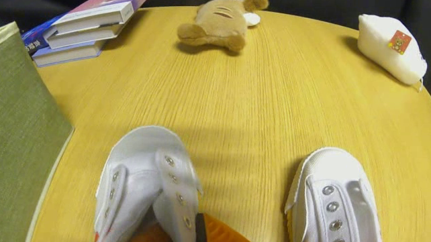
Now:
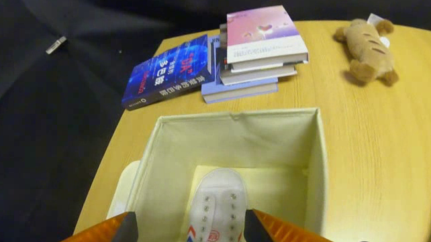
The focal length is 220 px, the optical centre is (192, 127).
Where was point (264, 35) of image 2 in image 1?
[101, 4]
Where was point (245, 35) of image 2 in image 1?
[89, 5]
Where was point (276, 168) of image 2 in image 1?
hidden
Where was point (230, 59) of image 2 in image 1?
[56, 22]
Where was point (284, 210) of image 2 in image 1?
hidden
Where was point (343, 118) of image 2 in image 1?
[144, 80]
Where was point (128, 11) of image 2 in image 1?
out of view
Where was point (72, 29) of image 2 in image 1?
out of view
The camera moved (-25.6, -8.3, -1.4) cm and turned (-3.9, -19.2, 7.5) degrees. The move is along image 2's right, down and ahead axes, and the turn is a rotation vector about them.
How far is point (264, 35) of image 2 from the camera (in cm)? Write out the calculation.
In image 1: (101, 4)
Lens distortion: too large to triangulate
Depth by eye: about 41.4 cm
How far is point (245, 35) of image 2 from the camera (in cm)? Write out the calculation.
In image 1: (89, 5)
Lens distortion: too large to triangulate
Depth by eye: about 43.9 cm
